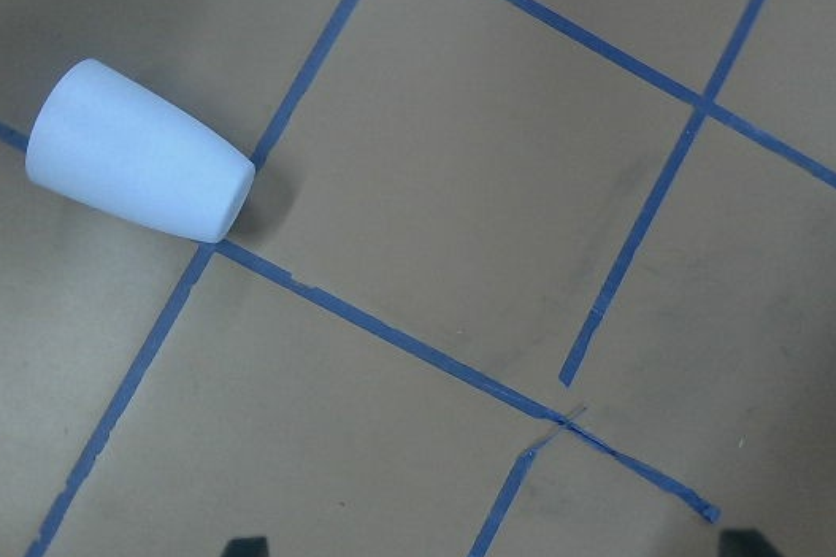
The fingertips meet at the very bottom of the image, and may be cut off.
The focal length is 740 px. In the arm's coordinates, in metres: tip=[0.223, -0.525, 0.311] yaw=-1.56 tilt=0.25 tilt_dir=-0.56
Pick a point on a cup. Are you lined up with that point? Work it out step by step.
Cup: pixel (111, 146)
Going straight down, the gripper lands at: (393, 427)
Offset right in the picture: about -0.153 m
Offset up in the picture: about 0.159 m
Picture right, in the arm's axes = (cos(yaw), sin(yaw)) = (cos(-1.56), sin(-1.56)) = (0.011, -1.000)
Picture up, in the arm's axes = (-sin(yaw), cos(yaw)) = (1.000, 0.011)
Move = offset right * picture right + offset up * picture up = -0.153 * (0.011, -1.000) + 0.159 * (1.000, 0.011) = (0.157, 0.155) m
New position = tip + move = (0.223, -0.525) + (0.157, 0.155) = (0.380, -0.370) m
Distance to move = sqrt(0.157^2 + 0.155^2) = 0.221 m
Lined up (within 0.02 m)? 0.221 >= 0.02, so no
